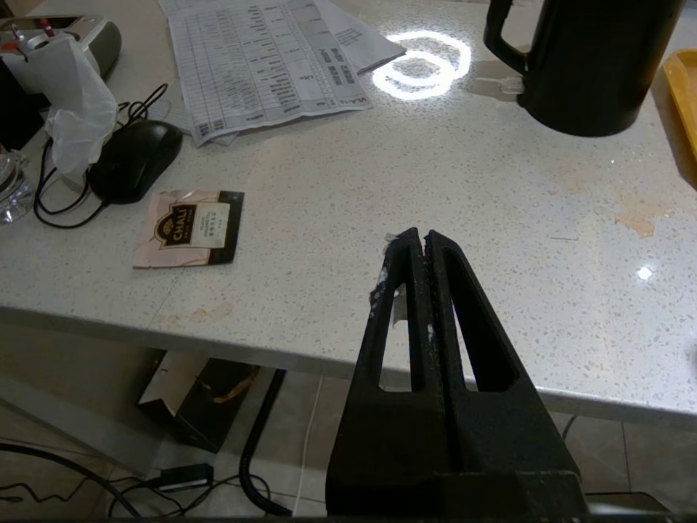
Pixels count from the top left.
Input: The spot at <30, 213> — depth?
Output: 48.2cm
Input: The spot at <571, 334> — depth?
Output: 36.6cm
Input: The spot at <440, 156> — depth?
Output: 49.9cm
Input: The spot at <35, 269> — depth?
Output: 44.0cm
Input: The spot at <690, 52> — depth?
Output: 56.5cm
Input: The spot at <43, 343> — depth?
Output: 78.0cm
